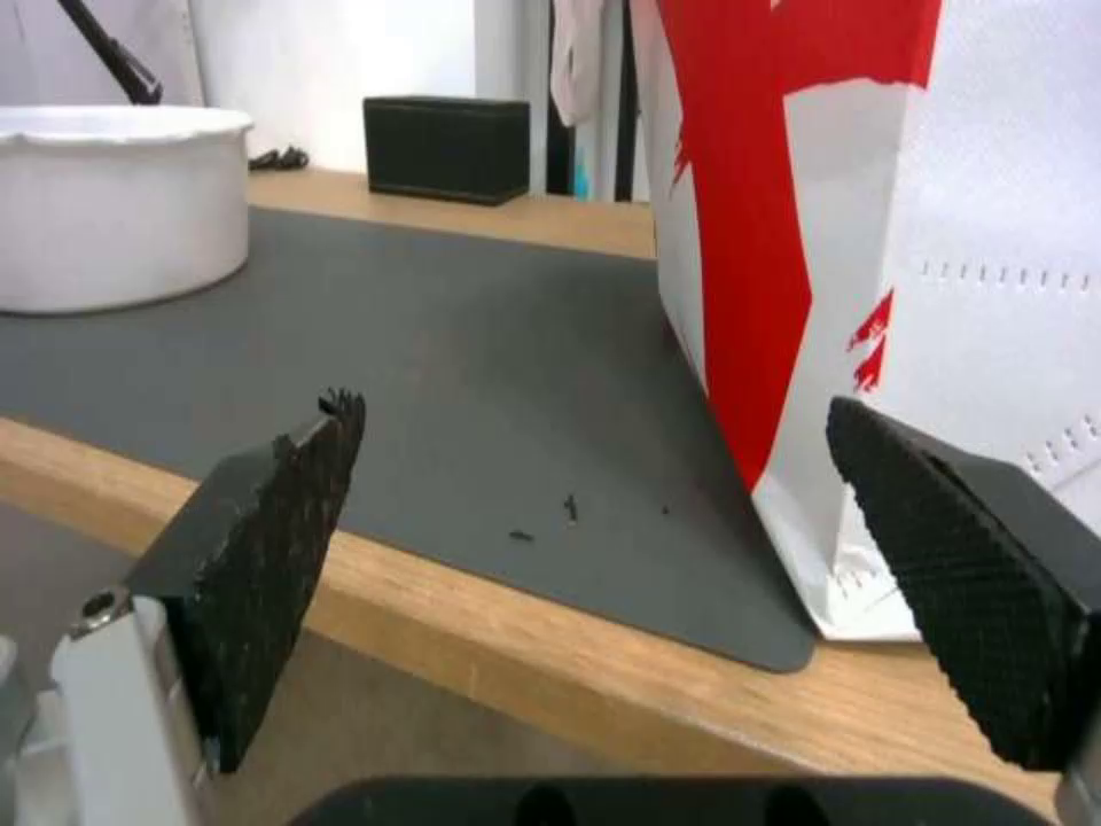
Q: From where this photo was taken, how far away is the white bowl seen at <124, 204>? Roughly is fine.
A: around 37 cm
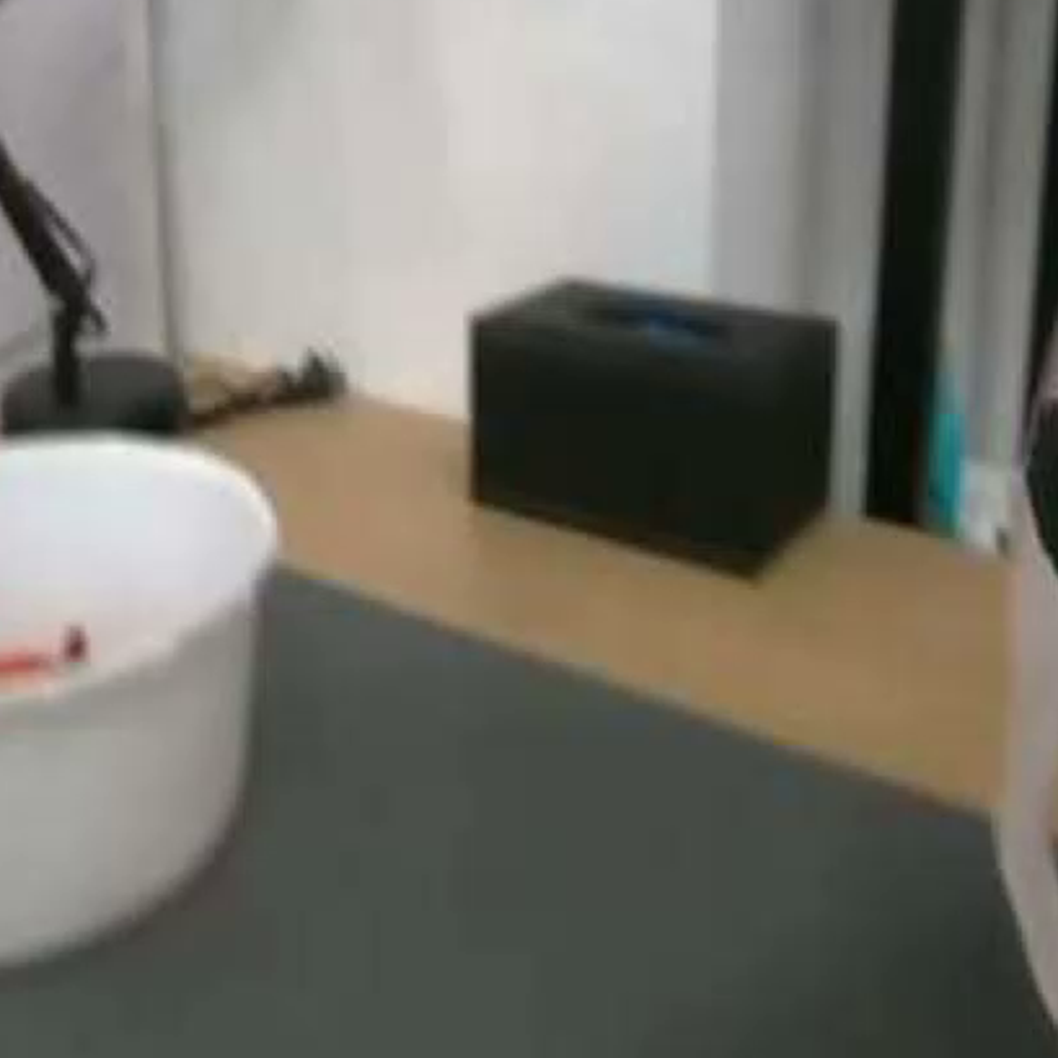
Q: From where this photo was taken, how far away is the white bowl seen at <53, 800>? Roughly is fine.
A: around 43 cm
